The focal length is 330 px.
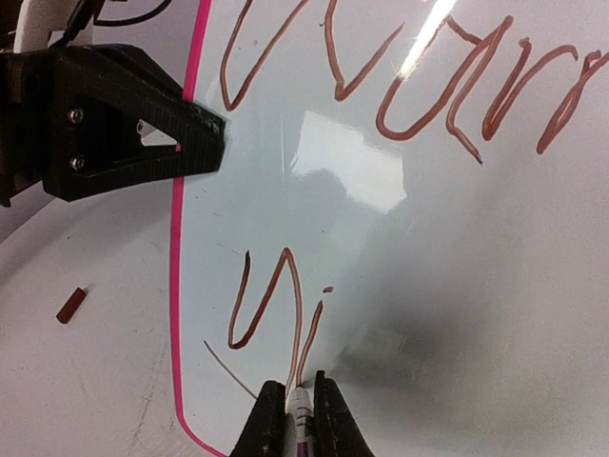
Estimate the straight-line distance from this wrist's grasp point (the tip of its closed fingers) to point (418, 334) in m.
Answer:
0.047

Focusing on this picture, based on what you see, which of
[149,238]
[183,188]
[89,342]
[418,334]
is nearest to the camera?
[418,334]

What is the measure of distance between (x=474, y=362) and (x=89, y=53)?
0.636ft

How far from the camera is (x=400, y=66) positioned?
9.2cm

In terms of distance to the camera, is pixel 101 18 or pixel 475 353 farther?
pixel 101 18

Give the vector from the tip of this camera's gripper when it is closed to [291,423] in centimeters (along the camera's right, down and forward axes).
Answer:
(-0.4, -0.2, -2.0)

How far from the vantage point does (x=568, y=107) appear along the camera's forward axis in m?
0.073

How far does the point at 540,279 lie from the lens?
0.292 feet

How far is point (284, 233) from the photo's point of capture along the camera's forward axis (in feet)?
0.397

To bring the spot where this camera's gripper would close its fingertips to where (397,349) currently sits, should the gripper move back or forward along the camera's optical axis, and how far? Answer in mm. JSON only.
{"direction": "forward", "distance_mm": 21}

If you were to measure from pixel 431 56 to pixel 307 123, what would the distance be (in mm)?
47

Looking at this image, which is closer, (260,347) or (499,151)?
(499,151)

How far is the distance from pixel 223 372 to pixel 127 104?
0.131m

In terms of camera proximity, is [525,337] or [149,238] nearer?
[525,337]

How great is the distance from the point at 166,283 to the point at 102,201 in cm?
18.3

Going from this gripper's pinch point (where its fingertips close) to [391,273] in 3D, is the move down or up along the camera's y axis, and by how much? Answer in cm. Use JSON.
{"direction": "up", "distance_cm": 3.6}

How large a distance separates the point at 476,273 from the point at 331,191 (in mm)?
57

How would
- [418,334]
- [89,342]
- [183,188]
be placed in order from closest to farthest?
[418,334]
[183,188]
[89,342]

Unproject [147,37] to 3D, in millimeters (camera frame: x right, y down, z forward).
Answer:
(-230, -292, 406)

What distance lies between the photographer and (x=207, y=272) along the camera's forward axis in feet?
0.457

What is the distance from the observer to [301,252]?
0.394ft

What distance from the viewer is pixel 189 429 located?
181 mm

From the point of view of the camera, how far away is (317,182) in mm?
111

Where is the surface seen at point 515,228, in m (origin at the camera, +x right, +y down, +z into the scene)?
(0.069, 0.000, 0.089)

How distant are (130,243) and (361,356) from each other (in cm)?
30.0

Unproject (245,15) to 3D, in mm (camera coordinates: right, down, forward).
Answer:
(-20, -81, 105)

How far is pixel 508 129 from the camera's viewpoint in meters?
0.083
